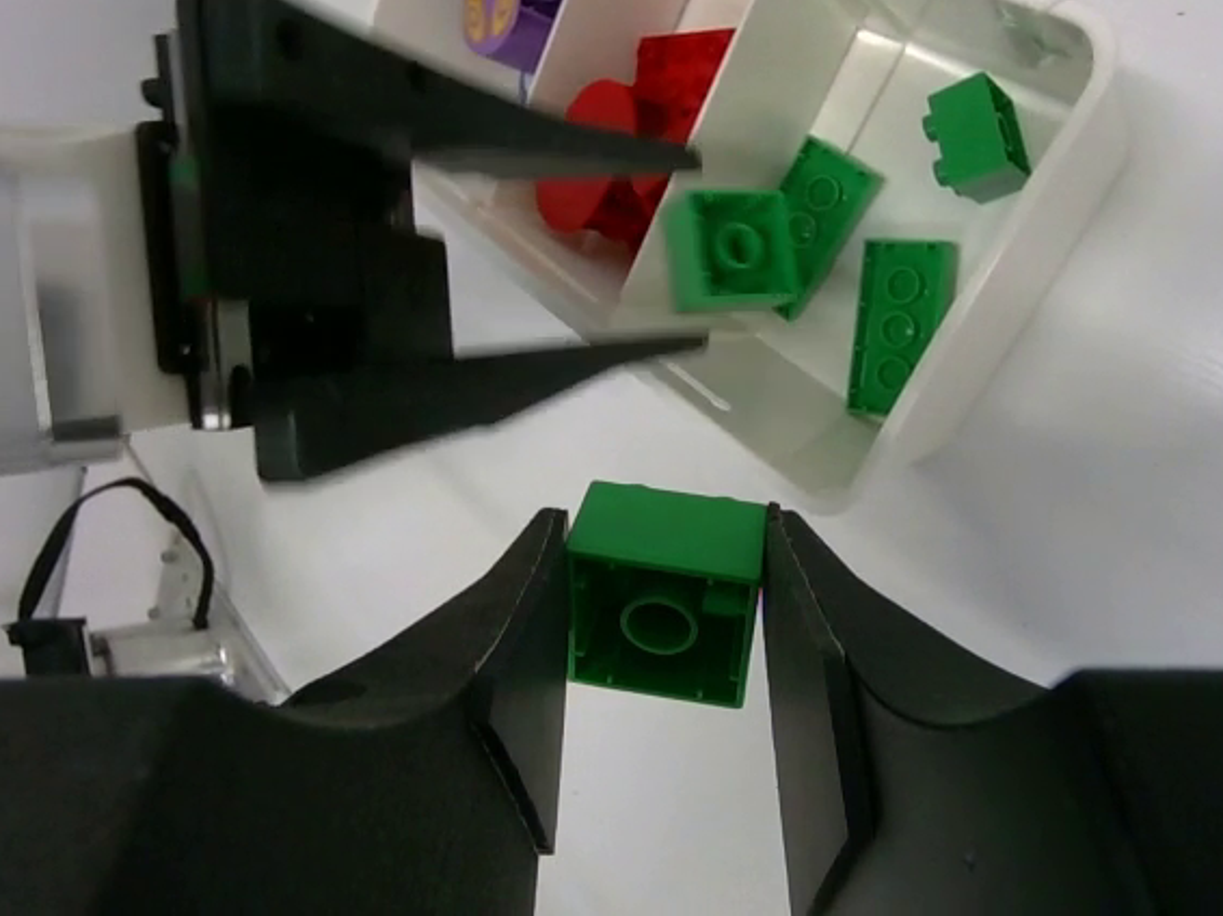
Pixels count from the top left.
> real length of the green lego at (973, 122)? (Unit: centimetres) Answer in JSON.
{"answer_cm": 4}
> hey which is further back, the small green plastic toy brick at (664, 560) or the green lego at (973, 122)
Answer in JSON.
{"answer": "green lego"}
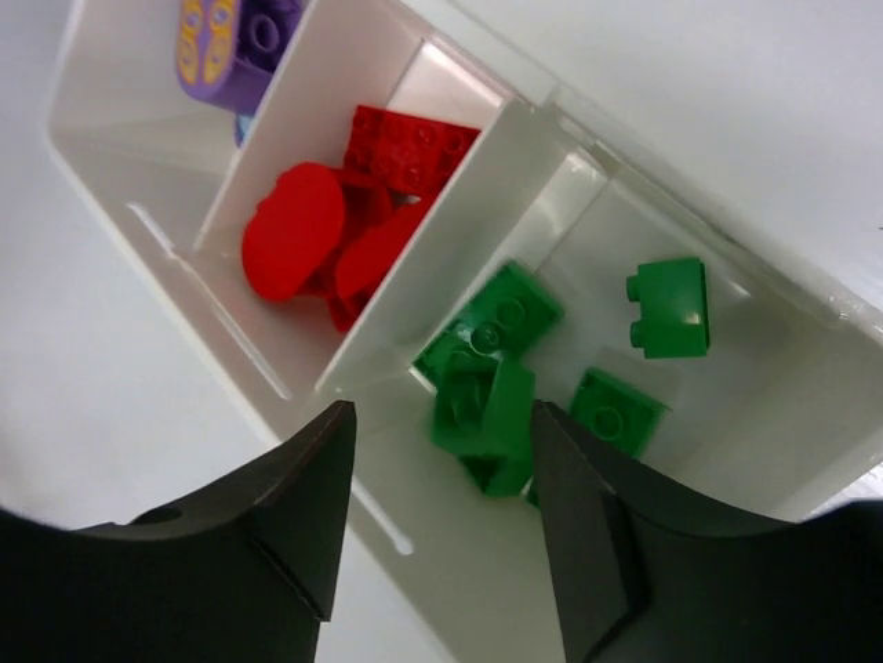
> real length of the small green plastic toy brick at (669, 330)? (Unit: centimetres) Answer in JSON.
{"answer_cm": 3}
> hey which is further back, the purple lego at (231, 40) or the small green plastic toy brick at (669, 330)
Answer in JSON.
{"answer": "purple lego"}
